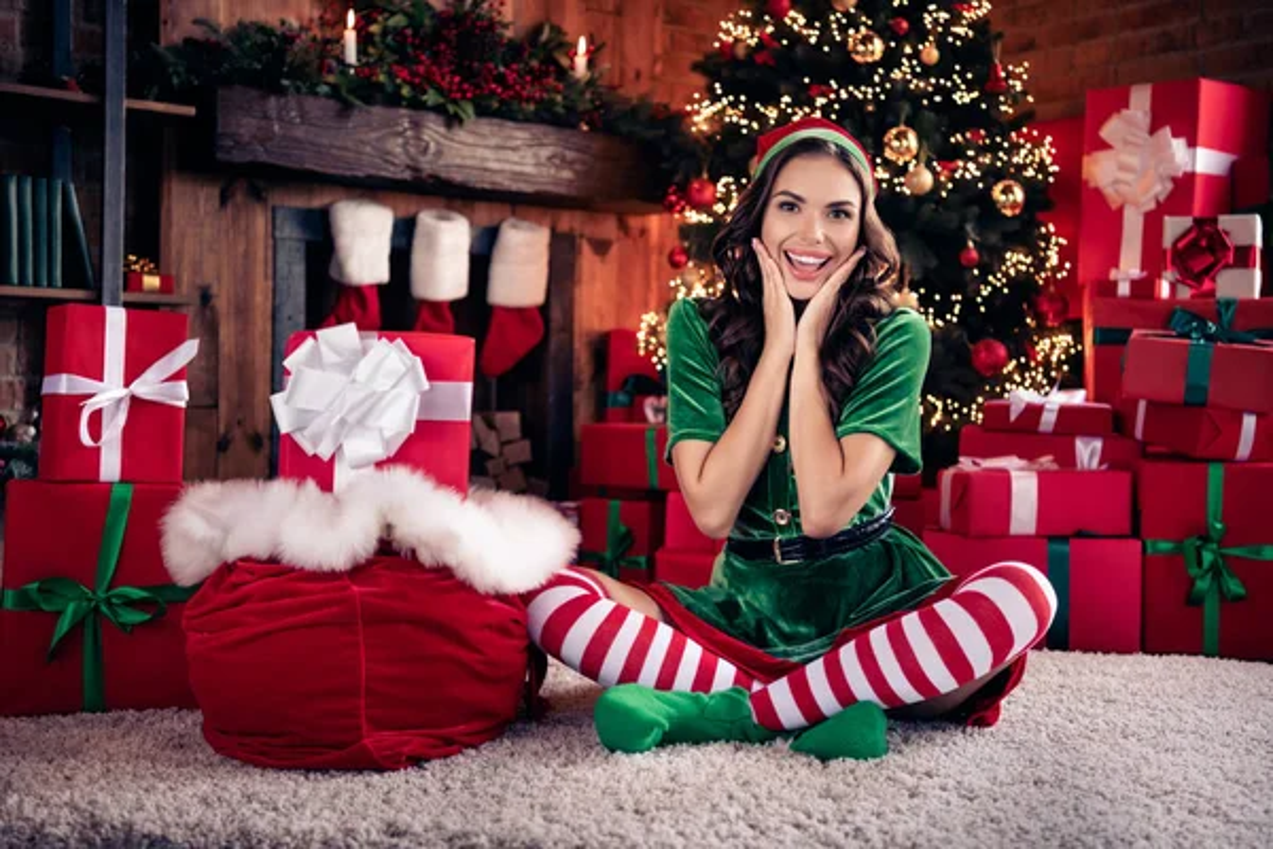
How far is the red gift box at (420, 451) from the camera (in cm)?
201.0
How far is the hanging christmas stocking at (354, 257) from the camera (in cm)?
409.4
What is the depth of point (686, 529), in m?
3.361
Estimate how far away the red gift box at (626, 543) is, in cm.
384.4
